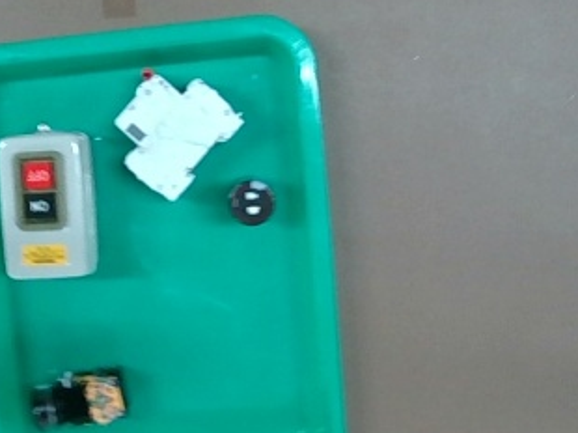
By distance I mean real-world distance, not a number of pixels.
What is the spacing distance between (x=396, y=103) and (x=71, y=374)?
12.13 inches

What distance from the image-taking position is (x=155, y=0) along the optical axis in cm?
50.2

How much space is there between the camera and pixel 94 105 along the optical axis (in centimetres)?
50.6

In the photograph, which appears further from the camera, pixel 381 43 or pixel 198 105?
pixel 381 43

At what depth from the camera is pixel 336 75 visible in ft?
1.703

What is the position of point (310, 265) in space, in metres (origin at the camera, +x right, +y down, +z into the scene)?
(0.013, 0.034, 0.509)

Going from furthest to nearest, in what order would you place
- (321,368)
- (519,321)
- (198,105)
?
(519,321) > (321,368) > (198,105)

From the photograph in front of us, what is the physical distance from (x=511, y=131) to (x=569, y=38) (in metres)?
0.074

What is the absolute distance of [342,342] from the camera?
0.543 metres

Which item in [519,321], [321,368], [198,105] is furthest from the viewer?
[519,321]

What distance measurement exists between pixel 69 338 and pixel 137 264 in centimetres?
7.7

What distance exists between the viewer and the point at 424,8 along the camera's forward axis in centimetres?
51.8

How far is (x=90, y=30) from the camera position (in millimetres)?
500

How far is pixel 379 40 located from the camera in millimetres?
518

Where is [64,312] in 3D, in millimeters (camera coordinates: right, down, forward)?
(-168, 72, 524)

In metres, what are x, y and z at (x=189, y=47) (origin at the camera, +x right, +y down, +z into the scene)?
(-0.069, -0.116, 0.492)

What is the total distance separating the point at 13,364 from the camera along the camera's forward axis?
0.517m

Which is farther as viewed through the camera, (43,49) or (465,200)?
(465,200)

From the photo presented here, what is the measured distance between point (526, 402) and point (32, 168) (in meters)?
0.392

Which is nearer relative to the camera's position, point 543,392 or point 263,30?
point 263,30

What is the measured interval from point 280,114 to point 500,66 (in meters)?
0.156

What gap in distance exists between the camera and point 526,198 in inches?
21.30

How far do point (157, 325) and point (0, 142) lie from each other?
0.577 ft
